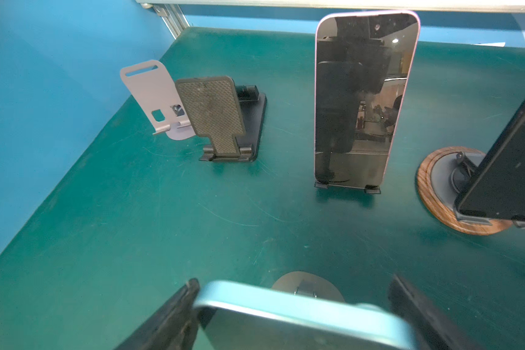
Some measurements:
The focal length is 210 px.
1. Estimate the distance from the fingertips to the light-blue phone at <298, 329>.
About 3.3cm.
